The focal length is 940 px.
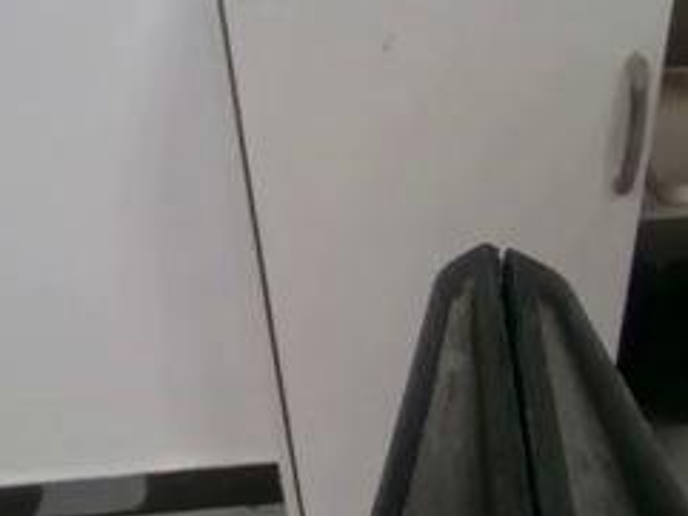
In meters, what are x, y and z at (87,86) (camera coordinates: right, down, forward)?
(-0.203, -0.136, 0.780)

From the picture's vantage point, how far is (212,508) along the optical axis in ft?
3.582

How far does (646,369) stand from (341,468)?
0.269 m

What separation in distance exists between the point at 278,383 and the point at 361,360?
5.8 cm

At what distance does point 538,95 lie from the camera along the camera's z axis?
52.1cm

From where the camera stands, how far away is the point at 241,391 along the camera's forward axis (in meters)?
0.994

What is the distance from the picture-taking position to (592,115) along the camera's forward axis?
53.2 centimetres

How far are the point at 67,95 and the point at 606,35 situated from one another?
1.504ft

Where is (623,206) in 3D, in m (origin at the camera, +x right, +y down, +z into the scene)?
(0.175, -0.031, 0.569)

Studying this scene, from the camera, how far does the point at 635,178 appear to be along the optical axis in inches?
21.86

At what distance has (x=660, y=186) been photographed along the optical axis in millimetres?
626

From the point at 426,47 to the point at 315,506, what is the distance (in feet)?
1.261

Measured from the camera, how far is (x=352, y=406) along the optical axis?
2.164 ft

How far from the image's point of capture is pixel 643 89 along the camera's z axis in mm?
515

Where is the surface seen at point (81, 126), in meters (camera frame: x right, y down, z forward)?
(-0.213, -0.107, 0.800)

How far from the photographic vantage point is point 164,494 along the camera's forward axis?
1075mm

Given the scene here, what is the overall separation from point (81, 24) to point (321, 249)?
309 millimetres
